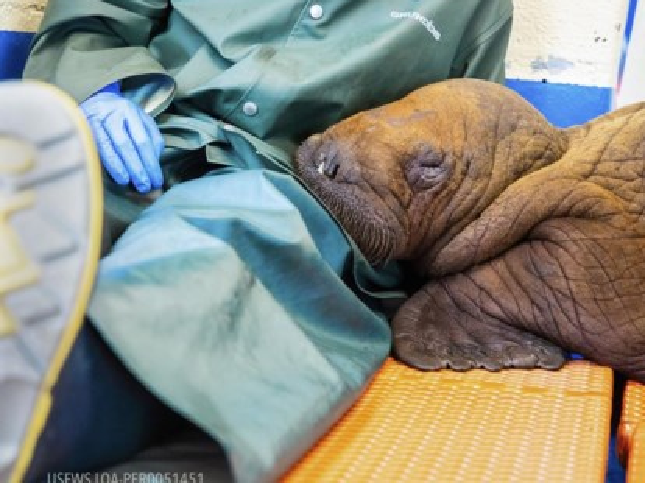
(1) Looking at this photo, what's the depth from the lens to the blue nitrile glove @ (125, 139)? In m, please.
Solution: Roughly 1.74 m
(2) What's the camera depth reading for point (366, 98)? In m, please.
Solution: Roughly 1.94 m
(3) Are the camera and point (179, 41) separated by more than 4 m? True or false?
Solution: False
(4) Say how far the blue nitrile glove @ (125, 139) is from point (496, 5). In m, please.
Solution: Roughly 0.62 m
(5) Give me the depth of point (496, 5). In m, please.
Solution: Roughly 2.05 m
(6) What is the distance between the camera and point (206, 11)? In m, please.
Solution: Roughly 1.93 m
